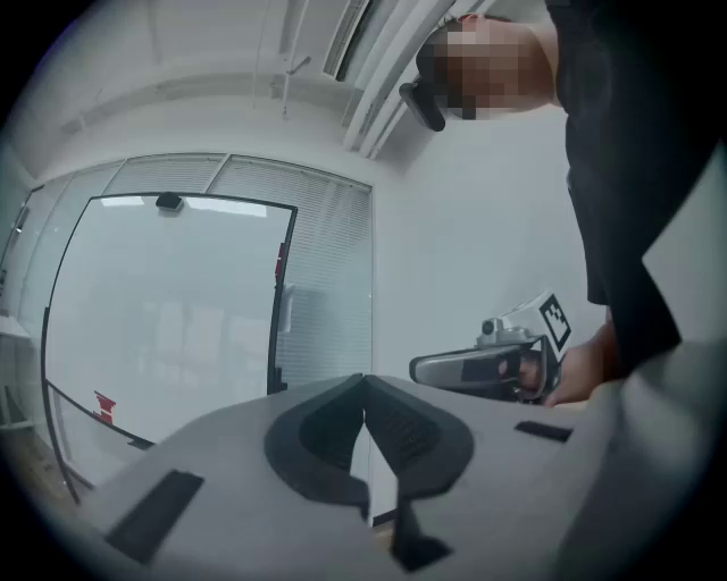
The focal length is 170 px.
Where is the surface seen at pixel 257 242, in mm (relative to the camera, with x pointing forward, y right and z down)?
(522, -363, -166)

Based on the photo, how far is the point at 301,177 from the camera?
3.406 feet

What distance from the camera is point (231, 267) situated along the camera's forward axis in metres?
0.469

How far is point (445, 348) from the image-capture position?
75.7 cm

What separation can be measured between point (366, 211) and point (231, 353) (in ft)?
3.713

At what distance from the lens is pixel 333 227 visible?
101.9 cm

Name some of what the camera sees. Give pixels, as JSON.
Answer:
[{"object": "whiteboard", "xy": [172, 308]}]

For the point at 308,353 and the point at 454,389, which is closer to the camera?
the point at 454,389

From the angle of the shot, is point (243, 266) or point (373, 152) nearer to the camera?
point (243, 266)

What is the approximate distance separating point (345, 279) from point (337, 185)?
0.738m

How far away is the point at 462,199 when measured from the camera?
2.458 ft

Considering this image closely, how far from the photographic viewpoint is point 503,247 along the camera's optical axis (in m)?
0.546

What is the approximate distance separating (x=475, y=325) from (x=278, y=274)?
30.60 inches

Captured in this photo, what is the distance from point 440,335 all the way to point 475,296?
0.871 feet

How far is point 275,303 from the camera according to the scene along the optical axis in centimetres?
49.8

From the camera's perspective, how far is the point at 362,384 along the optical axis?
0.102 m

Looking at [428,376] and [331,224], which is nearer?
[428,376]

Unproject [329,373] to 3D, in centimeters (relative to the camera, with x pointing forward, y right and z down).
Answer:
(79.0, -16.4, 41.4)
